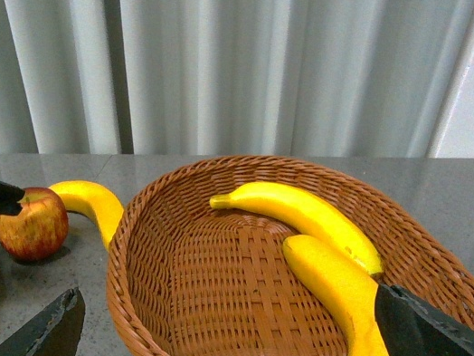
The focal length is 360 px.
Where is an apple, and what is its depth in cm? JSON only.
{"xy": [33, 235], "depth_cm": 34.7}
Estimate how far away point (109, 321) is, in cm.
29.9
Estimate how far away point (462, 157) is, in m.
0.622
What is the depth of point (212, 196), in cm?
42.9
